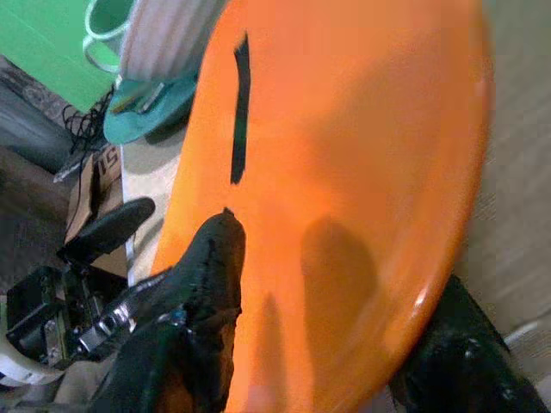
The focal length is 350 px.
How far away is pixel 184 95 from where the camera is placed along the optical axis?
0.273m

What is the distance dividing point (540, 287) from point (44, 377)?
23.7 centimetres

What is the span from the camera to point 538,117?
0.369 ft

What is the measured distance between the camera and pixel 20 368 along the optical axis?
7.57 inches

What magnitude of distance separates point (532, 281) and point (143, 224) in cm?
25.0

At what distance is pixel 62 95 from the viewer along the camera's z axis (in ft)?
1.928

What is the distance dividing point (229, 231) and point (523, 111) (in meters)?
0.107

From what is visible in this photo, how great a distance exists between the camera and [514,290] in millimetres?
93

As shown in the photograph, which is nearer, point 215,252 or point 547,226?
point 215,252

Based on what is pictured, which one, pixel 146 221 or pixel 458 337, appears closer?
pixel 458 337

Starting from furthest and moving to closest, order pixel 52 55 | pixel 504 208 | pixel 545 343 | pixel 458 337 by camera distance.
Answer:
pixel 52 55 > pixel 504 208 > pixel 545 343 > pixel 458 337

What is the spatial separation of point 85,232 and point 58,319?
0.204 ft

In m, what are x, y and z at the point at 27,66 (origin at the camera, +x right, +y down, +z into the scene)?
(-0.388, -0.215, 0.545)

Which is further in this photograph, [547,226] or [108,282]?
[108,282]

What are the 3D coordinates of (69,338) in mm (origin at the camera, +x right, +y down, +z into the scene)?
(-118, 78, 199)

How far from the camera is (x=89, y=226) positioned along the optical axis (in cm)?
24.8

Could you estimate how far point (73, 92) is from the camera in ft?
1.930

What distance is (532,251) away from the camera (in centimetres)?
9.5

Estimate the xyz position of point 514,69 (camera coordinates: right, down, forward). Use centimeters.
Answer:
(8.8, -4.9, 12.6)

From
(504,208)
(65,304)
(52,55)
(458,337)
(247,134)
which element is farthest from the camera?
(52,55)

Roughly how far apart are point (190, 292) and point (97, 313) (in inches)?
7.58

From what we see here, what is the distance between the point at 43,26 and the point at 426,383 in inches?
25.69

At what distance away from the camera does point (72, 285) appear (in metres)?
0.231
